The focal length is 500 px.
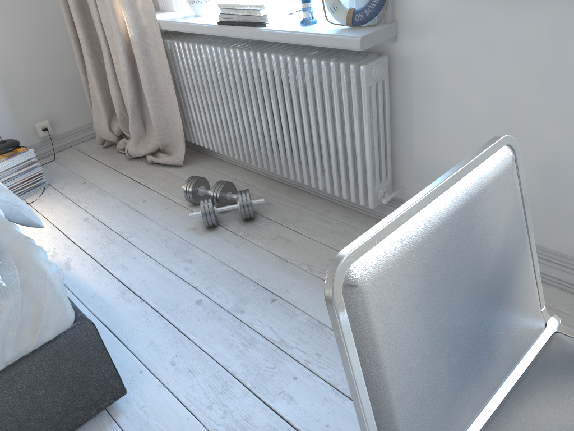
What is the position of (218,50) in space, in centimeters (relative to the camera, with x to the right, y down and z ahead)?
(-29, -74, 212)

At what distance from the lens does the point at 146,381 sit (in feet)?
4.83

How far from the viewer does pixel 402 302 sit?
0.60 m

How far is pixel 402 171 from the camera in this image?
6.15 ft

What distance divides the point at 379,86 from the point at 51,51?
7.40 feet

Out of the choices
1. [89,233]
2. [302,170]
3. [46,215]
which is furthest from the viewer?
[46,215]

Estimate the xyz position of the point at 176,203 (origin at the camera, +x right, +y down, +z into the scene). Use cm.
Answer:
(-53, -10, 237)

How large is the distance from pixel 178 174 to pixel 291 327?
53.4 inches

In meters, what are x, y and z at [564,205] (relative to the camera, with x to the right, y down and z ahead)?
(0.82, -0.06, 1.47)

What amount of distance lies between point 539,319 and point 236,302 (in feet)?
3.49

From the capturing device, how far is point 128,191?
2555 millimetres

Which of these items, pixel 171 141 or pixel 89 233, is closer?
pixel 89 233

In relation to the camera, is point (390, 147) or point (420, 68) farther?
point (390, 147)

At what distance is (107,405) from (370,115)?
4.00 feet

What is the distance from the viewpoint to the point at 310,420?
128 centimetres

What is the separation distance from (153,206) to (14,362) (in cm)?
129

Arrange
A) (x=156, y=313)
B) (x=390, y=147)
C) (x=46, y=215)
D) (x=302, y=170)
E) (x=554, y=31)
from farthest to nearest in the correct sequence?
1. (x=46, y=215)
2. (x=302, y=170)
3. (x=390, y=147)
4. (x=156, y=313)
5. (x=554, y=31)

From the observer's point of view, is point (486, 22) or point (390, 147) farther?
point (390, 147)

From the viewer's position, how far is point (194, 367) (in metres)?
1.49

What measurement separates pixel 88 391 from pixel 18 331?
27 cm

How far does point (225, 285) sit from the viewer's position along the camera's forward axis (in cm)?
179

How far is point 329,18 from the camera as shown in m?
1.78

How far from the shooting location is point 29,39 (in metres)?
2.90
